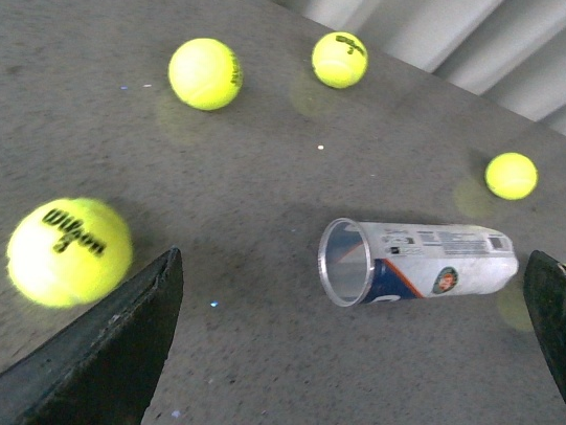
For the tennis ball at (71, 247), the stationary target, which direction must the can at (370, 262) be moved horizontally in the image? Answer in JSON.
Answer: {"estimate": "left"}
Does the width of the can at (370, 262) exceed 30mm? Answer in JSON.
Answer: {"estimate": true}
